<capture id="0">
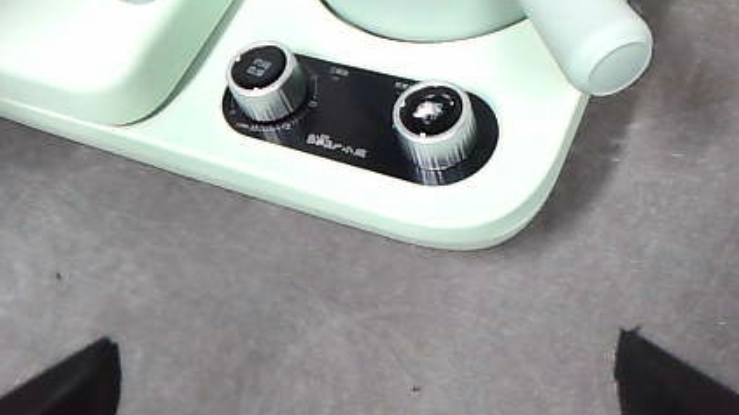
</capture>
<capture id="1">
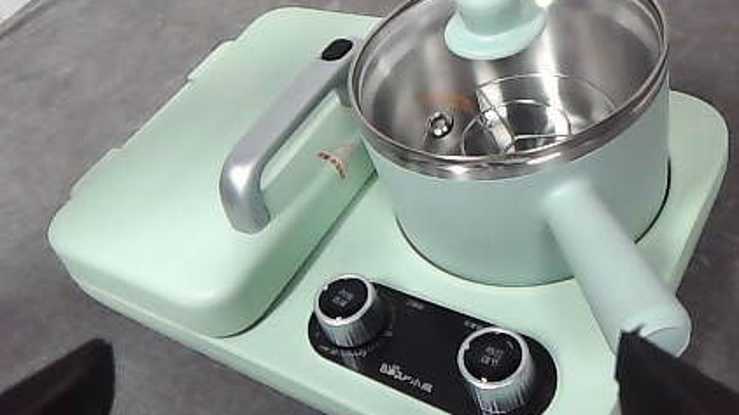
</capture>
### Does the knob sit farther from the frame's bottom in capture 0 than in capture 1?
Yes.

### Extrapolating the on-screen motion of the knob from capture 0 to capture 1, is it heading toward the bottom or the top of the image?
The bottom.

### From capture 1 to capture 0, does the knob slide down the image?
No.

